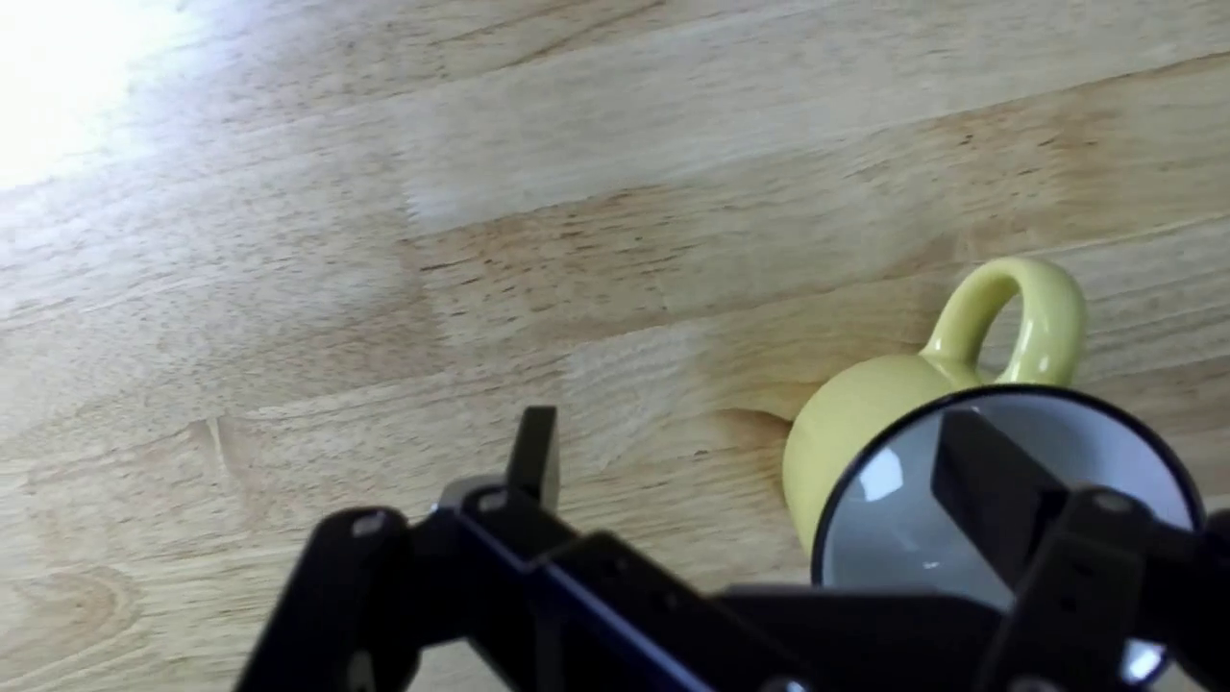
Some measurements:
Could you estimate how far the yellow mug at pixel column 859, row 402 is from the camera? ~217 mm
